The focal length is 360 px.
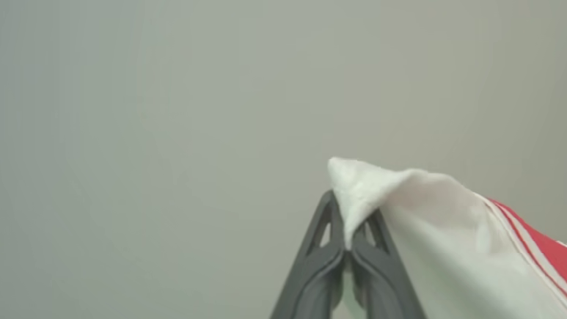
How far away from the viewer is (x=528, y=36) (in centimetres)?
43.0

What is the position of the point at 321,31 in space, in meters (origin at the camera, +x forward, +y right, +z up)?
(0.424, 0.045, 0.151)

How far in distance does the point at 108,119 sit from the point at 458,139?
0.421m

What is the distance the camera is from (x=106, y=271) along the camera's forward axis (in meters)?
0.451

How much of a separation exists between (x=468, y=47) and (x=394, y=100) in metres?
0.117

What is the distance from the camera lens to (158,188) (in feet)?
1.442

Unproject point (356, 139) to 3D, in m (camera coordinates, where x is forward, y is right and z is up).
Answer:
(0.439, 0.091, 0.025)

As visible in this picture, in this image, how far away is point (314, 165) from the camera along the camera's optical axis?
440mm

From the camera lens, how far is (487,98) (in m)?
0.437

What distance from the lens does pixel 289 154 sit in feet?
1.439

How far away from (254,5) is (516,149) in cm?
38.1

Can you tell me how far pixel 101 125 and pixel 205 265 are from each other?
200 mm

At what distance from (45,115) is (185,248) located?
8.38 inches

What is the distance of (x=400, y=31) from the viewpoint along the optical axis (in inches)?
16.78

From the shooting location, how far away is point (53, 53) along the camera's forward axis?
1.386ft

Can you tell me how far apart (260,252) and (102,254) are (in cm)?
18.5

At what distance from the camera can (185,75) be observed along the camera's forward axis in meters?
0.427

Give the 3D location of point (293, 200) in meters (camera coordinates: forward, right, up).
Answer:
(0.444, 0.012, -0.051)
